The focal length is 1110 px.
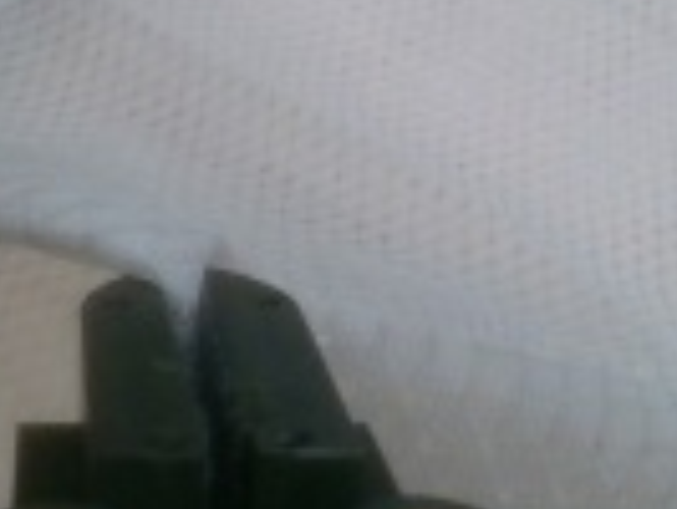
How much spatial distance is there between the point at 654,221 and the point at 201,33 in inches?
5.54

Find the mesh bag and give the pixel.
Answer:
(633, 104)

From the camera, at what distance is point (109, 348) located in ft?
0.306

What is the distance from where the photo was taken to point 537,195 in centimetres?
33.3

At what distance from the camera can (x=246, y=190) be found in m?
0.311

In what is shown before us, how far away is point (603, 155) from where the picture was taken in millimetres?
348

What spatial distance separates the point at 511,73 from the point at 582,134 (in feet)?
0.094

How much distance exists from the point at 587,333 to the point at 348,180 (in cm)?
7.4

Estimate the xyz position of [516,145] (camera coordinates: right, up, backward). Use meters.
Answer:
(0.049, 0.032, -0.343)

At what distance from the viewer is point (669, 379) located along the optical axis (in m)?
0.308

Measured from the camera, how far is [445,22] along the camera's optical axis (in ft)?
1.199

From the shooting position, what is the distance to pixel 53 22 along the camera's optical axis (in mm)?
334

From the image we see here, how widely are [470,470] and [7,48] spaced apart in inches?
7.06

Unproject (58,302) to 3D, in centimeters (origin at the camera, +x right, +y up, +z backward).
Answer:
(-7.2, -1.2, -28.0)

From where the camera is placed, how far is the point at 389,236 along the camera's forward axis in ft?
1.026
